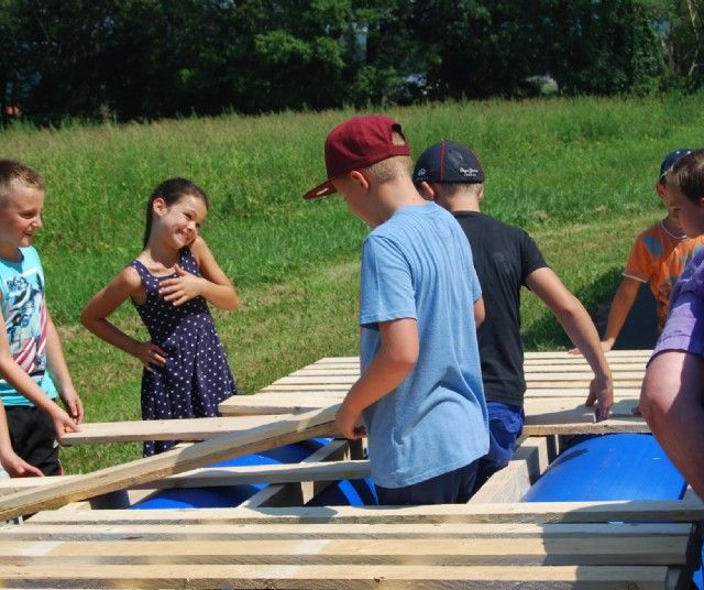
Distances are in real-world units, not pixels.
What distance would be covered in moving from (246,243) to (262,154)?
17.6 feet

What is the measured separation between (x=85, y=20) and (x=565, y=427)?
49913mm

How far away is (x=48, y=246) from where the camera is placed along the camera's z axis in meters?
14.2

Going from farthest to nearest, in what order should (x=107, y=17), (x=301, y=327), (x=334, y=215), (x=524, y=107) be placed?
(x=107, y=17) > (x=524, y=107) > (x=334, y=215) > (x=301, y=327)

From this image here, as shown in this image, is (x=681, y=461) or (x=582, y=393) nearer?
(x=681, y=461)

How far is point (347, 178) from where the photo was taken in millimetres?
3062

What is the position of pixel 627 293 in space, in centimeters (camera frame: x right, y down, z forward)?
(131, -1, 540)

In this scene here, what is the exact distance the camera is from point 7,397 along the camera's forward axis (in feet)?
14.9

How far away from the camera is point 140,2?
4872cm

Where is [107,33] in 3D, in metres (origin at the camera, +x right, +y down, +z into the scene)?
(-11.05, -11.80, 51.50)

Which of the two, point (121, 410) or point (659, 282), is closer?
point (659, 282)

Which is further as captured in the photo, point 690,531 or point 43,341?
point 43,341

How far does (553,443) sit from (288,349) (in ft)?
15.4

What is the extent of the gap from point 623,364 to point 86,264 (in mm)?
8601

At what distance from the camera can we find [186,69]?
157ft

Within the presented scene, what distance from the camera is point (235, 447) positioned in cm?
372

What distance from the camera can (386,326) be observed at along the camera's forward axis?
9.25ft

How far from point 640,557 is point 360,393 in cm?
79

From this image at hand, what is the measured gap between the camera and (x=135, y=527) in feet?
10.5

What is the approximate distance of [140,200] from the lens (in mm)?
16094

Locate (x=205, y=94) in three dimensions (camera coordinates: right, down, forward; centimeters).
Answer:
(-631, -862, 4897)

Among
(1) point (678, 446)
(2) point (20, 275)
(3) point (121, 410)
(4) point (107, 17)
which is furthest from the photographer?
(4) point (107, 17)

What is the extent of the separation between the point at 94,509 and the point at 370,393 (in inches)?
52.9
